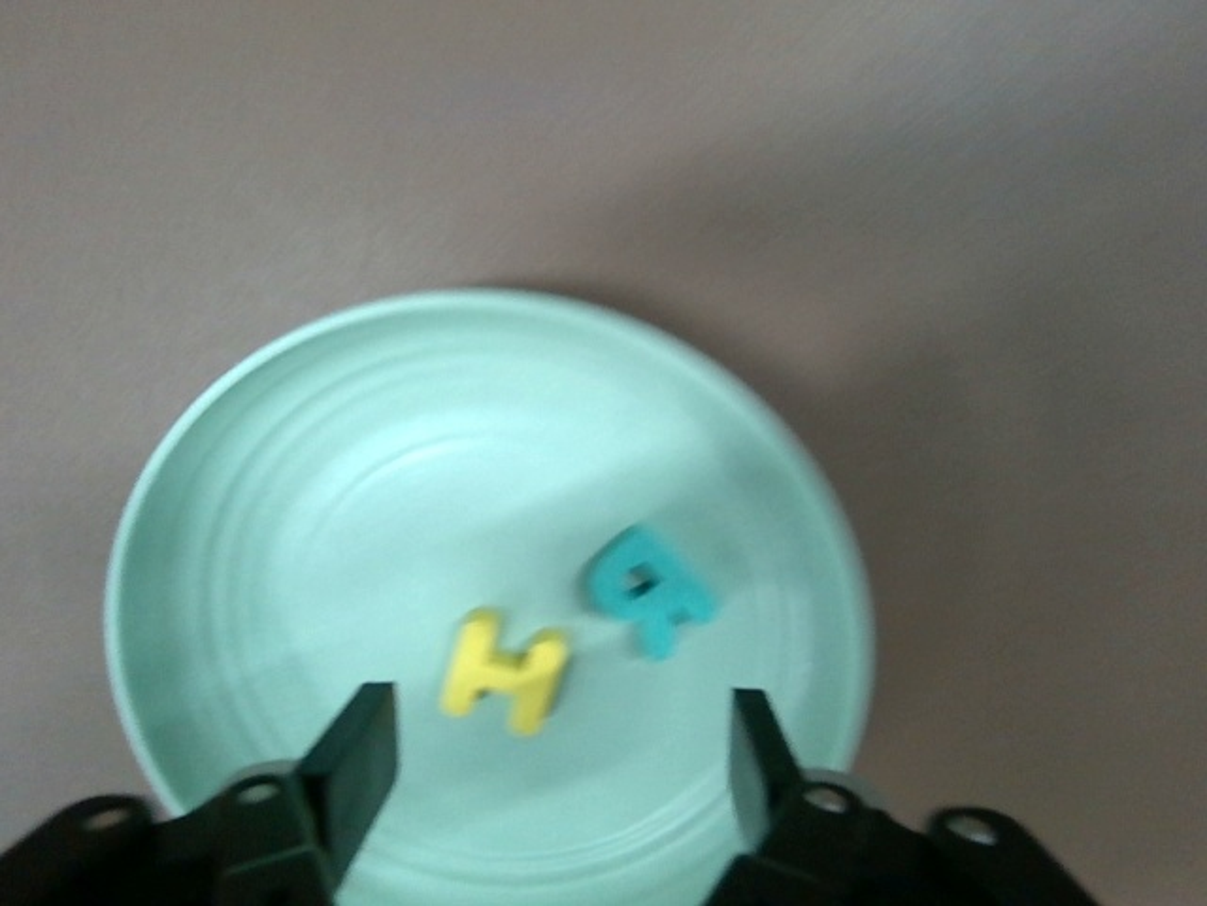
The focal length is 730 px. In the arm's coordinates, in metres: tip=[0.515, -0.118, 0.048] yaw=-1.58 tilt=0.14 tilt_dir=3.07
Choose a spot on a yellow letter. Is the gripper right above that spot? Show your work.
Yellow letter: at (479, 669)
Spot straight below the gripper: (574, 640)
Offset right in the picture ≈ -0.027 m
Offset up in the picture ≈ -0.005 m
Picture right, in the arm's axes = (cos(yaw), sin(yaw)) = (cos(-1.58), sin(-1.58)) = (-0.009, -1.000)
Picture up, in the arm's axes = (-sin(yaw), cos(yaw)) = (1.000, -0.009)
Move = offset right × picture right + offset up × picture up = -0.027 × (-0.009, -1.000) + (-0.005) × (1.000, -0.009) = (-0.005, 0.027) m
New position = tip + move = (0.515, -0.118) + (-0.005, 0.027) = (0.510, -0.091) m
Distance to move = √((-0.005)² + 0.027²) = 0.027 m
Lined up (within 0.02 m)? 0.027 ≥ 0.02, so no
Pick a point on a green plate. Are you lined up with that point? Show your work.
Green plate: at (429, 457)
Spot straight below the gripper: (574, 640)
Offset right in the picture ≈ -0.039 m
Offset up in the picture ≈ 0.055 m
Picture right, in the arm's axes = (cos(yaw), sin(yaw)) = (cos(-1.58), sin(-1.58)) = (-0.009, -1.000)
Picture up, in the arm's axes = (-sin(yaw), cos(yaw)) = (1.000, -0.009)
Move = offset right × picture right + offset up × picture up = -0.039 × (-0.009, -1.000) + 0.055 × (1.000, -0.009) = (0.055, 0.039) m
New position = tip + move = (0.515, -0.118) + (0.055, 0.039) = (0.570, -0.079) m
Distance to move = √(0.055² + 0.039²) = 0.067 m
Lined up (within 0.02 m)? 0.067 ≥ 0.02, so no
